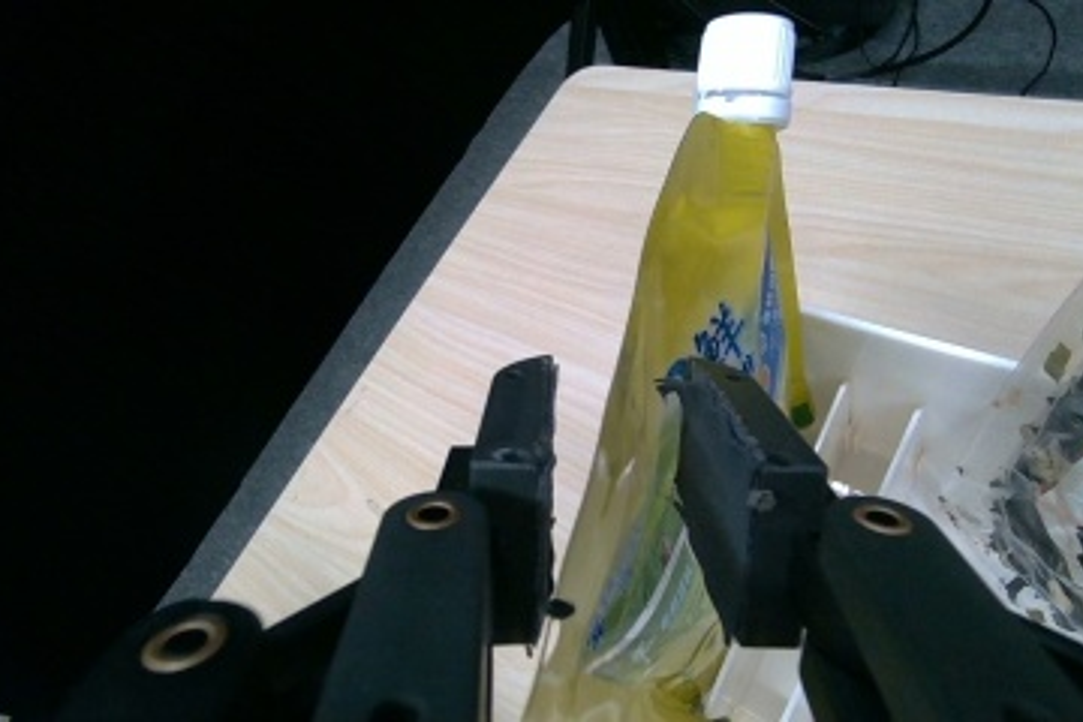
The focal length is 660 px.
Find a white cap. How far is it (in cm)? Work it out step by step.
Position in the image: (750, 37)
Edges: (700, 64), (790, 70)
Size in pixels = sqrt((790 - 700)**2 + (70 - 64)**2) = 90 px
Actual size ~ 1.4 cm
Depth = focal length * actual size / size in pixels = 660 * 1.4 / 90 = 10.3 cm
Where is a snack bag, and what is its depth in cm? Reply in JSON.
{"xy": [1066, 497], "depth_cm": 17.3}
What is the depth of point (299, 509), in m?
0.40
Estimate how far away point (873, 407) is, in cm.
24.2
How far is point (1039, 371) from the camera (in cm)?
16.8
